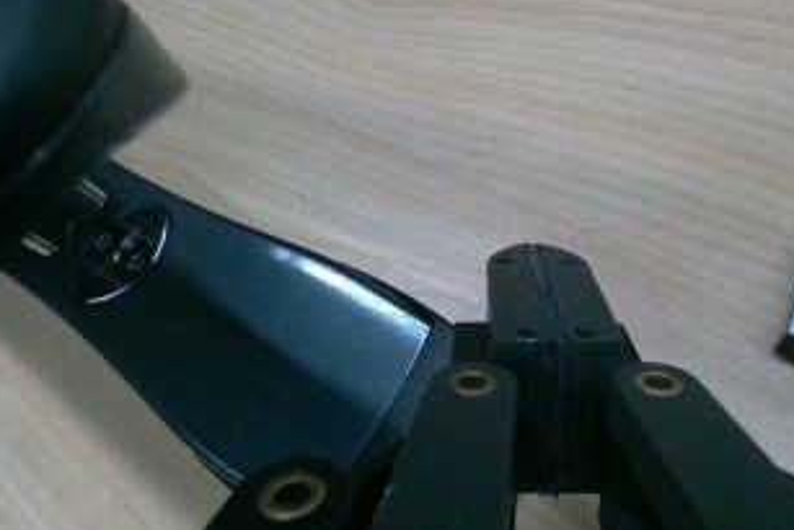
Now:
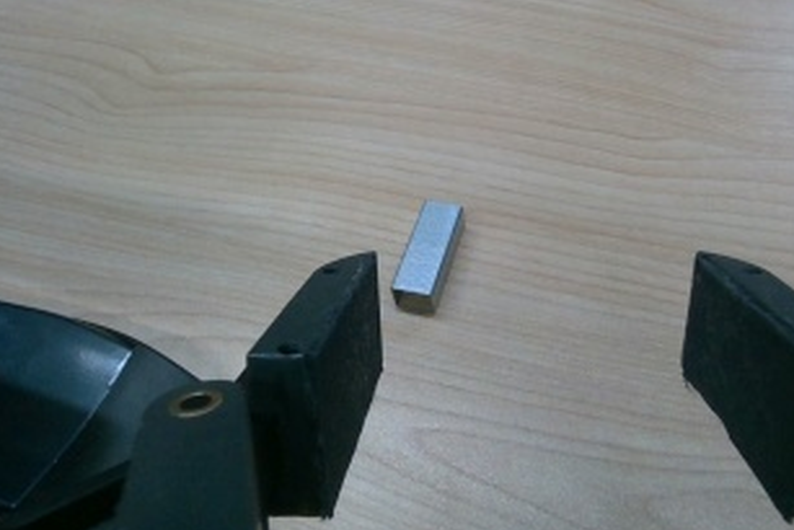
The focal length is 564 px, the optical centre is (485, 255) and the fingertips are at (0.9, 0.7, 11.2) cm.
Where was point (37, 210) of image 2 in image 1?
[287, 130]
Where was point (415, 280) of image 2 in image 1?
out of view
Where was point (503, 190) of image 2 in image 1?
out of view
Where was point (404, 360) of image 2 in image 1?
out of view
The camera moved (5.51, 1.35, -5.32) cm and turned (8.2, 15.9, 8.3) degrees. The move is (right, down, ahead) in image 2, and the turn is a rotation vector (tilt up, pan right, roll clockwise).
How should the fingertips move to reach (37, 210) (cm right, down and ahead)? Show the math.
Match in image 1: (287, 130)
Lens distortion: too large to triangulate
Estimated depth ~ 20.2 cm
Right of the camera ~ -16.2 cm
Down from the camera ~ -1.6 cm
Offset = (right, down, depth) - fingertips = (-16.2, -1.6, 20.2) - (0.9, 0.7, 11.2) = (-17.1, -2.3, 9.0) cm
Would closing now pinch that exact spot? no
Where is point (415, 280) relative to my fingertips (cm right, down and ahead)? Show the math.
Match in image 1: out of view, so can't triangulate
Estimated depth ~ 16.5 cm
Right of the camera = (x - centre x) * depth / focal length = (415 - 485) * 16.5 / 564 = -2.0 cm
Down from the camera = (y - centre y) * depth / focal length = (280 - 255) * 16.5 / 564 = 0.7 cm
Offset = (right, down, depth) - fingertips = (-2.0, 0.7, 16.5) - (0.9, 0.7, 11.2) = (-2.9, 0.0, 5.3) cm
Would closing now pinch that exact spot? no
